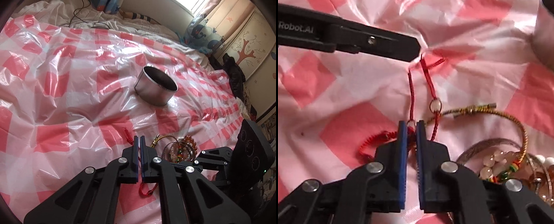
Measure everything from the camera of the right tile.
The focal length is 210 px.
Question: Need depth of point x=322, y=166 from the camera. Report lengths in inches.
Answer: 5.8 in

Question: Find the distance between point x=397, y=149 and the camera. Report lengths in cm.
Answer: 9.7 cm

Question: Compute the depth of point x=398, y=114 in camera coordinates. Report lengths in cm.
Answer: 16.5 cm

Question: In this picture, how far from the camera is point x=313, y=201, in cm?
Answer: 6.2 cm

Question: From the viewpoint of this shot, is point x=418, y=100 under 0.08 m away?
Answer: no

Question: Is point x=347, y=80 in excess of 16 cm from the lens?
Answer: yes

